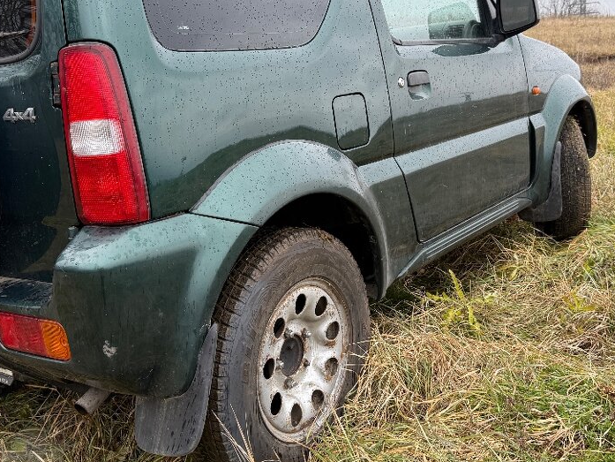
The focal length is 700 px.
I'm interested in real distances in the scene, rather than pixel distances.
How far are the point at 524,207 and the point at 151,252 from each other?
2432 mm

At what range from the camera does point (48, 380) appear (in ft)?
6.02

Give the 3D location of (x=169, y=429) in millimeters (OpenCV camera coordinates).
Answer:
(-336, 484, 1774)

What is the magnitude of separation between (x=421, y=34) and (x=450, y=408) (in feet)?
4.73

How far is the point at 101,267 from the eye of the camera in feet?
5.14

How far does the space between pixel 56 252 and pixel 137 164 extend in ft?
1.04

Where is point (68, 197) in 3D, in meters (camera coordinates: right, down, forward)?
(-0.56, -0.08, 1.66)

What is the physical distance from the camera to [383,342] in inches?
101

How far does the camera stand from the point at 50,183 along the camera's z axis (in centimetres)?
168

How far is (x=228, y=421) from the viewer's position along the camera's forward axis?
6.06 feet

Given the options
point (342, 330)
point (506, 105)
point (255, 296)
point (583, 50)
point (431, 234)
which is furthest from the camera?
point (583, 50)

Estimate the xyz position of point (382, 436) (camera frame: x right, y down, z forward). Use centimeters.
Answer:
(23, 61, 212)

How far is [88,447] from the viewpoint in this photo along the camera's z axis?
227 cm

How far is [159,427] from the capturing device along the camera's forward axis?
5.84 feet

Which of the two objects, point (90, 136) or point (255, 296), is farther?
point (255, 296)

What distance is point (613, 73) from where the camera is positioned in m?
12.6

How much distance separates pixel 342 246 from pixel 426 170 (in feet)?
2.00

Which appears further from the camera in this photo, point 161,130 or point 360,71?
point 360,71

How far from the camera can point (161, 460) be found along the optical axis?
2.16 meters

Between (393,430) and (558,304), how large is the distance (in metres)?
1.25

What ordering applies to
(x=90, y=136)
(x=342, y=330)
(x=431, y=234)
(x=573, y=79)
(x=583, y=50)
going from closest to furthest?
(x=90, y=136)
(x=342, y=330)
(x=431, y=234)
(x=573, y=79)
(x=583, y=50)

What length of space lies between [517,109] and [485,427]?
1.76 meters
